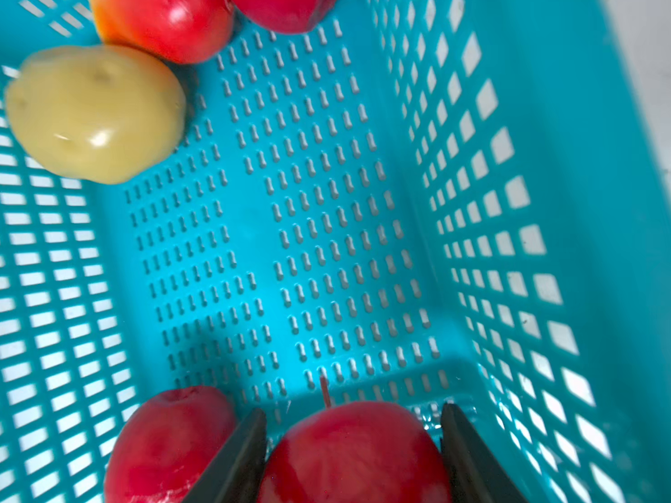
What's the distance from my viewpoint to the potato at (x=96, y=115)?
15.2 cm or so.

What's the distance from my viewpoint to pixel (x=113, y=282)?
20.3 cm or so.

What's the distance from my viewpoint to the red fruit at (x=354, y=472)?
7.2 cm or so.

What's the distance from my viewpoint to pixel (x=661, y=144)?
12.5 cm or so.

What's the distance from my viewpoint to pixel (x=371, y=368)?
16.7 cm or so.

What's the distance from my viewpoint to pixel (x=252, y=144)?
18.2 cm or so.

